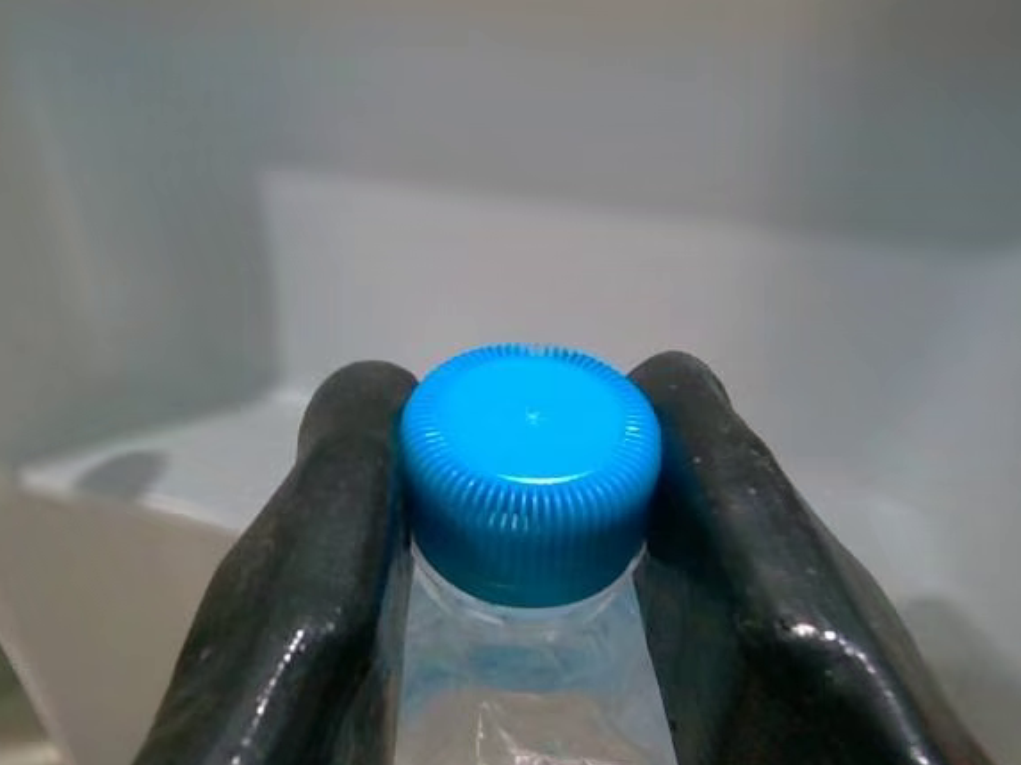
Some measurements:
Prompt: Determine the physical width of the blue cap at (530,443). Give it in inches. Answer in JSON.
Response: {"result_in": 1.0}

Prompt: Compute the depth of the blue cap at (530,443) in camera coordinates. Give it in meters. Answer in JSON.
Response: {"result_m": 0.075}

